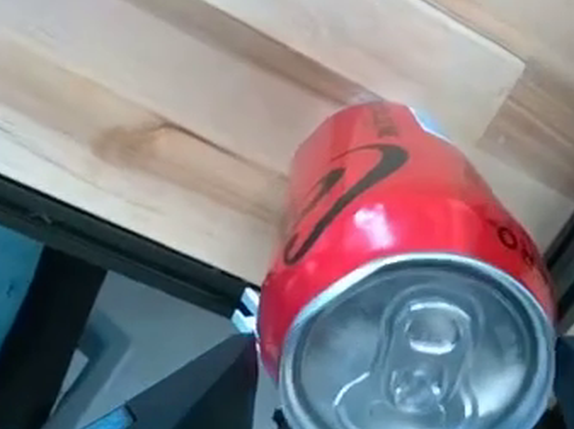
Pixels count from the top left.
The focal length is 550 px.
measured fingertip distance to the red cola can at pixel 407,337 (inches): 0.2
